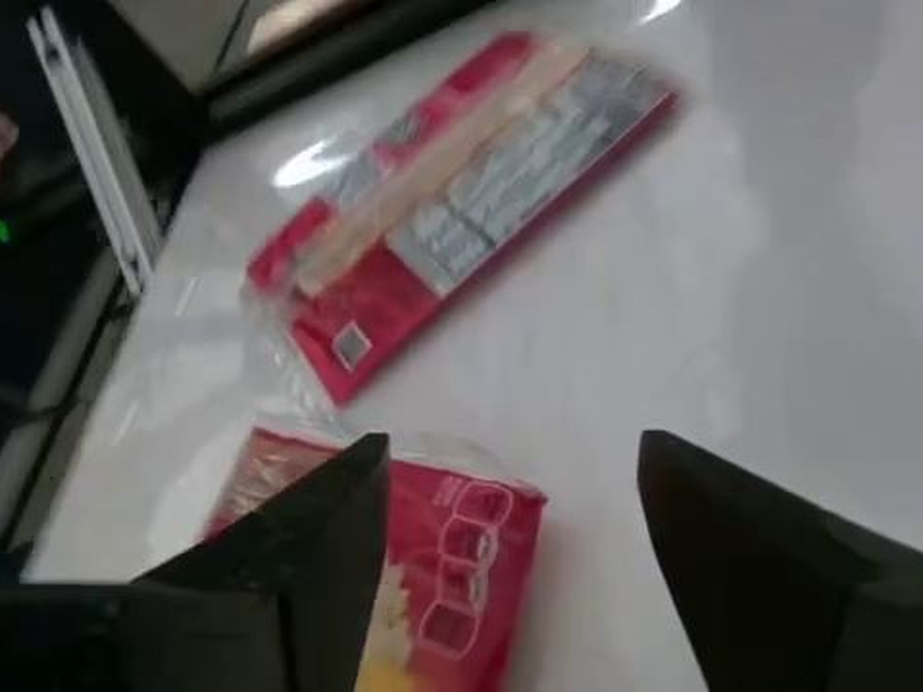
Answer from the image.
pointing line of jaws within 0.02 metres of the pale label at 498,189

No

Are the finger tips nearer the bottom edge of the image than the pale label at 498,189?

Yes

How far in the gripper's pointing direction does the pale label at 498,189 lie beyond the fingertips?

Roughly 5.0 inches

